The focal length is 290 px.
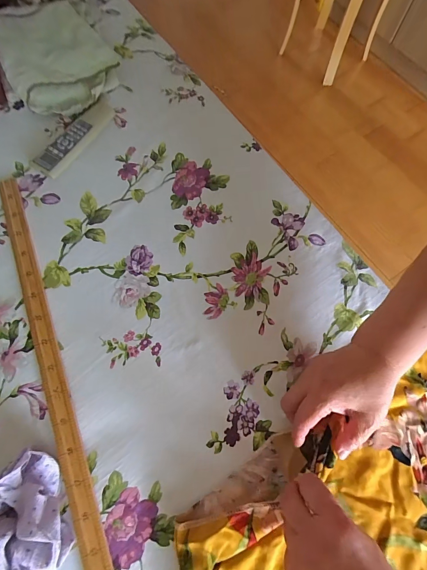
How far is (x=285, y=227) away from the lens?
44.1 centimetres

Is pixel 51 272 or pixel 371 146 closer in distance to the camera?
pixel 51 272

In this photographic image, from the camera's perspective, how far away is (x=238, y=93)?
1.206 meters

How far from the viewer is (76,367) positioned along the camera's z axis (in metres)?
0.359

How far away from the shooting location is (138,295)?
398 millimetres

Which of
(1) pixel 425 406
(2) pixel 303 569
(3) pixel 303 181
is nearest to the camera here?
(2) pixel 303 569

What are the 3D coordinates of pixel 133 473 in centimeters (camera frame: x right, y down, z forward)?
(-9.1, 21.3, 32.2)

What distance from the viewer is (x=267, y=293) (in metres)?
0.402

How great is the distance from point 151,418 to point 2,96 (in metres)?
0.573

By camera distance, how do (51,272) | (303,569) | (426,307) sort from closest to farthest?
(303,569) → (426,307) → (51,272)

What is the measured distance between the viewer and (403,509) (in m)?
0.304

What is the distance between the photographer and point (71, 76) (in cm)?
50.7

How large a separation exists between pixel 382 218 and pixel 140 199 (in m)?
0.972

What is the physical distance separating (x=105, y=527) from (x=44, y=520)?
0.222 ft

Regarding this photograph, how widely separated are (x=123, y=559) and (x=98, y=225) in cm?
40.6

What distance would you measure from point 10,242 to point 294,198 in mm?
431

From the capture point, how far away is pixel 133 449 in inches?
13.00

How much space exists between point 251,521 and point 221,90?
148.7cm

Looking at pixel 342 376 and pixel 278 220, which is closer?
pixel 342 376

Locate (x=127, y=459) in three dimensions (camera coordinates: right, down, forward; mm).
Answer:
(-99, 201, 326)

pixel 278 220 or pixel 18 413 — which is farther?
pixel 278 220

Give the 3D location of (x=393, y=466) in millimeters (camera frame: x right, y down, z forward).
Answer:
(207, 209, 321)

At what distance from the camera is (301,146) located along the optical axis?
1214 mm
